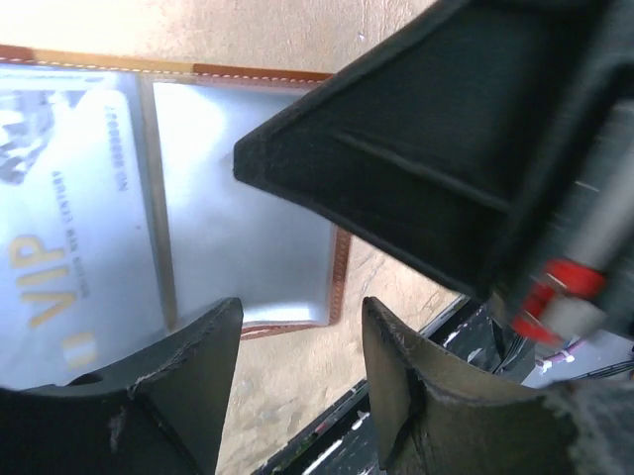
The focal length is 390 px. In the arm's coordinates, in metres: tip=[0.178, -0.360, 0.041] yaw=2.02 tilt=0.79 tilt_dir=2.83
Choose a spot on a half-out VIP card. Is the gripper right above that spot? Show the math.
Half-out VIP card: at (80, 309)
Where the gripper would land: (269, 284)
Offset right in the image ≈ -0.070 m
Offset up in the image ≈ 0.012 m (as if seen from straight overhead; perspective puts the point's pixel below the landing spot)
Image right, in the arm's axes = (cos(yaw), sin(yaw)) = (cos(2.02), sin(2.02)) = (-0.434, 0.901)
Image up, in the arm's axes = (-sin(yaw), cos(yaw)) = (-0.901, -0.434)
Move = offset right · image right + offset up · image up = -0.070 · (-0.434, 0.901) + 0.012 · (-0.901, -0.434) = (0.020, -0.068) m
New position = tip + move = (0.178, -0.360) + (0.020, -0.068) = (0.198, -0.428) m
Distance to move = √(0.020² + (-0.068)²) = 0.071 m
Lined up (within 0.02 m)? 0.071 ≥ 0.02, so no
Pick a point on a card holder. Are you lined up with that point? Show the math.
Card holder: at (126, 213)
Where the gripper would land: (269, 284)
Offset right in the image ≈ -0.054 m
Offset up in the image ≈ 0.040 m
Image right, in the arm's axes = (cos(yaw), sin(yaw)) = (cos(2.02), sin(2.02)) = (-0.434, 0.901)
Image up, in the arm's axes = (-sin(yaw), cos(yaw)) = (-0.901, -0.434)
Move = offset right · image right + offset up · image up = -0.054 · (-0.434, 0.901) + 0.040 · (-0.901, -0.434) = (-0.013, -0.066) m
New position = tip + move = (0.178, -0.360) + (-0.013, -0.066) = (0.165, -0.426) m
Distance to move = √((-0.013)² + (-0.066)²) = 0.067 m
Lined up (within 0.02 m)? 0.067 ≥ 0.02, so no
